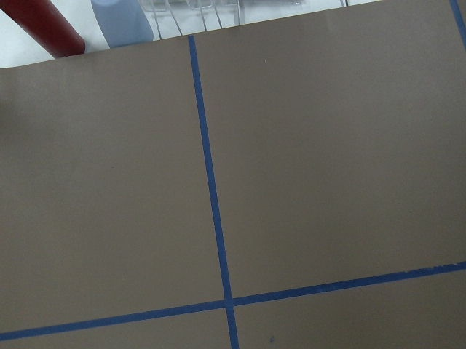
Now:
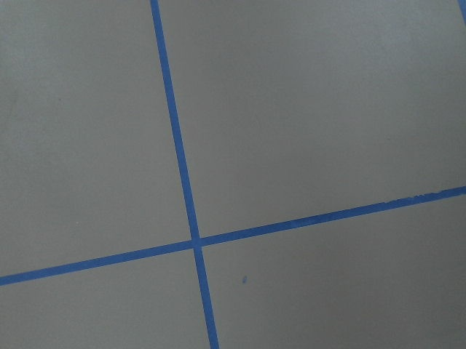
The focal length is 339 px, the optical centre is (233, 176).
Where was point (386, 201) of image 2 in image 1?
[406, 271]
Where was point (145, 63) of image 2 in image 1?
[187, 136]
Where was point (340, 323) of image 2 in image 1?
out of view
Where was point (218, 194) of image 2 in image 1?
[249, 258]
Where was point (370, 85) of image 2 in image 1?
[391, 160]
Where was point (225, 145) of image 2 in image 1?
[257, 212]
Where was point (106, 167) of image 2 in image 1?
[151, 229]
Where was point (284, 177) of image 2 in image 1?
[310, 244]
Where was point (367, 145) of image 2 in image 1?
[388, 217]
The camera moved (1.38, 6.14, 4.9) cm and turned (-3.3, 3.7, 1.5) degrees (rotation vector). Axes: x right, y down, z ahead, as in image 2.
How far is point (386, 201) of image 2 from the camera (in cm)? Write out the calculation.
Same point in image 1: (406, 271)
Lens distortion: small
Corrected for the turn = (406, 271) rotated by (3.3, -3.7, -1.5) degrees = (379, 244)
Parallax in y = 244 - 201 = 43 px
Pixels from centre = 244 - 176 = 68 px
Depth = (focal length * move down - pixels from centre * move ahead) / parallax = (339 * 6.14 - 68 * 4.9) / 43 = (2081.46 - 333.2) / 43 = 1748.26 / 43 = 40.7 cm
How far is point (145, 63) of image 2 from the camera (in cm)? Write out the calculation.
Same point in image 1: (187, 136)
Lens distortion: small
Corrected for the turn = (187, 136) rotated by (3.3, -3.7, -1.5) degrees = (163, 117)
Parallax in y = 117 - 63 = 54 px
Pixels from centre = 117 - 176 = -59 px
Depth = (focal length * move down - pixels from centre * move ahead) / parallax = (339 * 6.14 - (-59) * 4.9) / 54 = (2081.46 - (-289.1)) / 54 = 2370.56 / 54 = 43.9 cm
